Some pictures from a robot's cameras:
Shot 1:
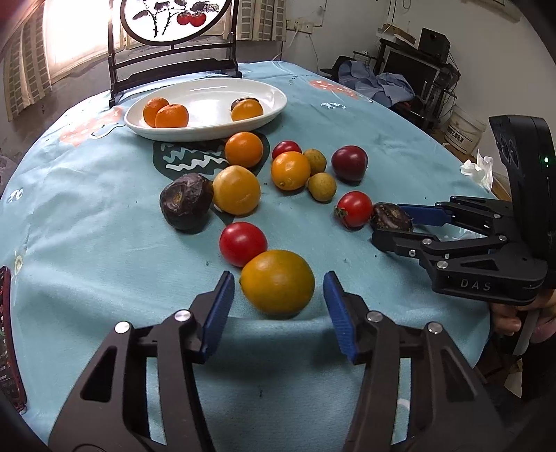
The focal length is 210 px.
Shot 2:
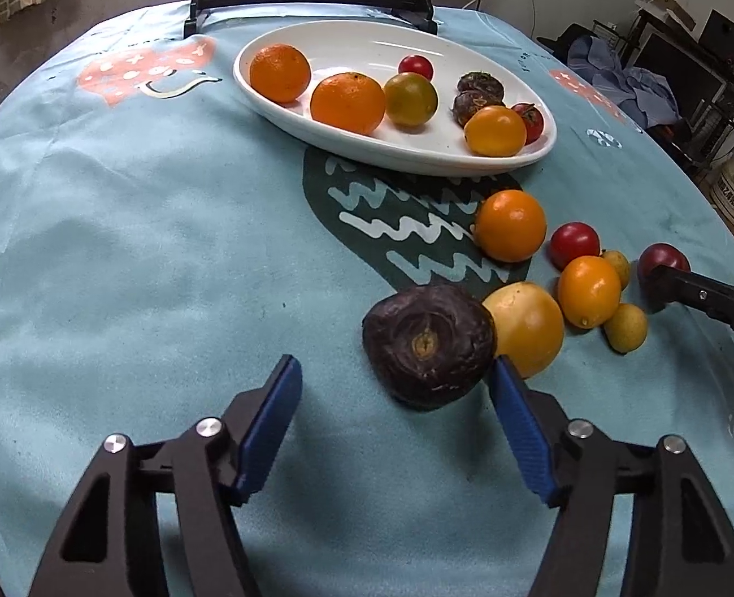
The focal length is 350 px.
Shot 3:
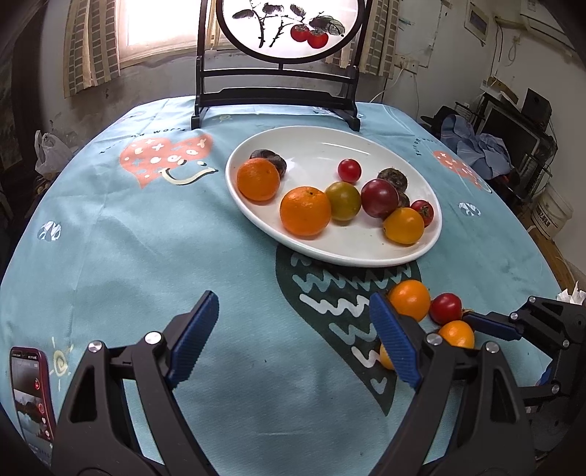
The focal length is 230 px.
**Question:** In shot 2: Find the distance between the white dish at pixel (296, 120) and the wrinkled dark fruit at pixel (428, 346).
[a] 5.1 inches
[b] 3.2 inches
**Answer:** [a]

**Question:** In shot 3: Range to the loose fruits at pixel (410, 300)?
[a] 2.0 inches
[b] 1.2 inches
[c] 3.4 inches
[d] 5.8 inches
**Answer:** [d]

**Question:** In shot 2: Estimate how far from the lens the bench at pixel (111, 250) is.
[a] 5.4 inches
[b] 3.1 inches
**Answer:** [a]

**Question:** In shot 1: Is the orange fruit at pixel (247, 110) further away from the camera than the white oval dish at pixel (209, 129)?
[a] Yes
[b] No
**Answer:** [a]

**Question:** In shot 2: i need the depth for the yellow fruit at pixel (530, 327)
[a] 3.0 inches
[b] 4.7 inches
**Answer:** [b]

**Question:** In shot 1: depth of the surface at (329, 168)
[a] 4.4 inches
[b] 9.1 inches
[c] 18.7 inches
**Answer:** [b]

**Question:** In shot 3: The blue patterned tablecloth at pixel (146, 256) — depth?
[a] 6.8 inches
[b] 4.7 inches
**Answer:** [a]

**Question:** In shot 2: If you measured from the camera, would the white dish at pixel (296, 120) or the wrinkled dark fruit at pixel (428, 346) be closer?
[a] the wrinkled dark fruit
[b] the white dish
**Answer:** [a]

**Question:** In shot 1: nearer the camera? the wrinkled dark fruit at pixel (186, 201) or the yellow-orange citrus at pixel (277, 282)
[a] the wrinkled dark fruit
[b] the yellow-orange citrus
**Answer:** [b]

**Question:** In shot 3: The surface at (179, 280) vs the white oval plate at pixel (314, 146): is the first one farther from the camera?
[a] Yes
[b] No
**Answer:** [b]

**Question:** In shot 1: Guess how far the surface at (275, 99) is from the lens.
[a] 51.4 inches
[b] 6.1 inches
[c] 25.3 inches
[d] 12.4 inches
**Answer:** [d]

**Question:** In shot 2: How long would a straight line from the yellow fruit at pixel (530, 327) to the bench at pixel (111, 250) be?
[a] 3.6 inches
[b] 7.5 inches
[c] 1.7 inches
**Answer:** [b]

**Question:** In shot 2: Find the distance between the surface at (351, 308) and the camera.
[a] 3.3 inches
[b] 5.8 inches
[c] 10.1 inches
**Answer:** [b]

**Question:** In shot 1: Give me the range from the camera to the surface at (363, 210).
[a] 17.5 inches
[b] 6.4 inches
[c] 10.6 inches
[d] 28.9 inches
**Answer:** [b]

